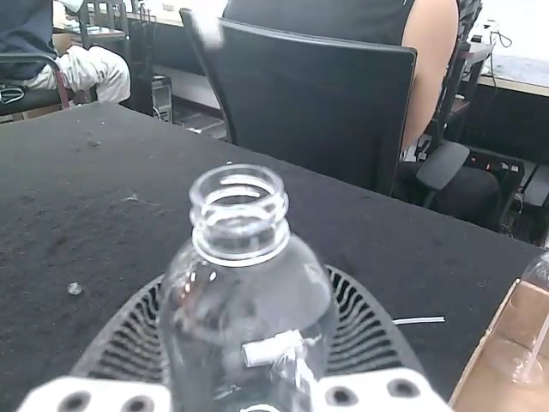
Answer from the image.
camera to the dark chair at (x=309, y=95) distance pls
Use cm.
About 73.8 cm.

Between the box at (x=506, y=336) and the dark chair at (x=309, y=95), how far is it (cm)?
About 53.7 cm.

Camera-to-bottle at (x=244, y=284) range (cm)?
About 11.9 cm.

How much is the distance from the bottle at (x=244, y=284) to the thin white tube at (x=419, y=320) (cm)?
About 27.0 cm.

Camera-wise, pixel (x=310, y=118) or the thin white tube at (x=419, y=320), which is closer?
The thin white tube at (x=419, y=320).

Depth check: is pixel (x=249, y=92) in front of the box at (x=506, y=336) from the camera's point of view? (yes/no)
No.

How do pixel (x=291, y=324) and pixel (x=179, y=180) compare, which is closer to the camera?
Pixel (x=291, y=324).

